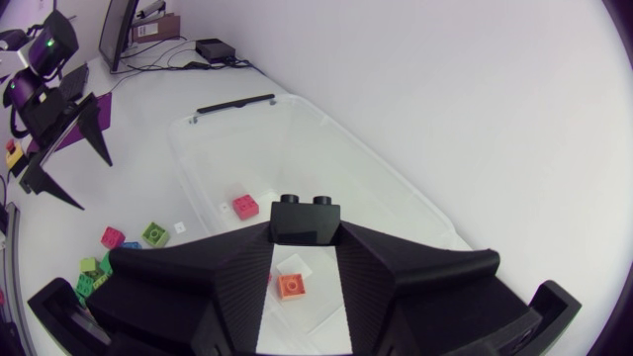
Seen from the camera, the black brick lies at a depth of 0.10 m.
Measured across, the black brick comes to 0.02 m.
Measured along its longest side, the black brick is about 0.03 m.
